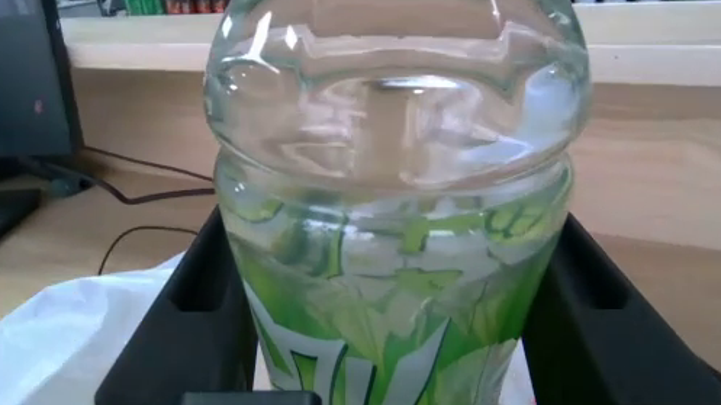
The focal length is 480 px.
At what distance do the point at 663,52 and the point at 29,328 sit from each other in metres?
0.281

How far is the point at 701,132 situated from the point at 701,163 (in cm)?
2.4

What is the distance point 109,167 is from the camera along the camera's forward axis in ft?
1.798

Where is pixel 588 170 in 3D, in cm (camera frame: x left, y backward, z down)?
(-17.9, -37.4, -2.5)

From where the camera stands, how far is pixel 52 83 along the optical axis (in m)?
0.342

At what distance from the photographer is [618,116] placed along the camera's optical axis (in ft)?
1.135

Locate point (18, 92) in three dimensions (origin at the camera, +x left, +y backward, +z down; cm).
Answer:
(26.3, -34.4, -8.5)

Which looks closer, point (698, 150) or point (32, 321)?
point (32, 321)

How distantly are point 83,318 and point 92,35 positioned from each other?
0.323 metres

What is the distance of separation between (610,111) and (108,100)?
48.4cm

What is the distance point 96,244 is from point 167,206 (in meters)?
0.075

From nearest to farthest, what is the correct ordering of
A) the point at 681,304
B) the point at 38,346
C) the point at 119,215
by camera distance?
the point at 38,346 → the point at 681,304 → the point at 119,215

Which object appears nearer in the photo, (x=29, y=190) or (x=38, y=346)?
(x=38, y=346)

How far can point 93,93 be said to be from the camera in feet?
1.623

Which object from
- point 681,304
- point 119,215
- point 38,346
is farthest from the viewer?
point 119,215

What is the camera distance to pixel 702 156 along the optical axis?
341 millimetres

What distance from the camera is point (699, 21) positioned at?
0.273m

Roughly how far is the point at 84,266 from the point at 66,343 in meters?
0.321

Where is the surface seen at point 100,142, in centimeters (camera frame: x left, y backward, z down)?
(30.9, -53.9, -7.1)

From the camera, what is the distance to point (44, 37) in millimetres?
331

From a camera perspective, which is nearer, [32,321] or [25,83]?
[32,321]

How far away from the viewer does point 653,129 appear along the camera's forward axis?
34.3cm

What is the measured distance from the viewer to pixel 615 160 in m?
0.362
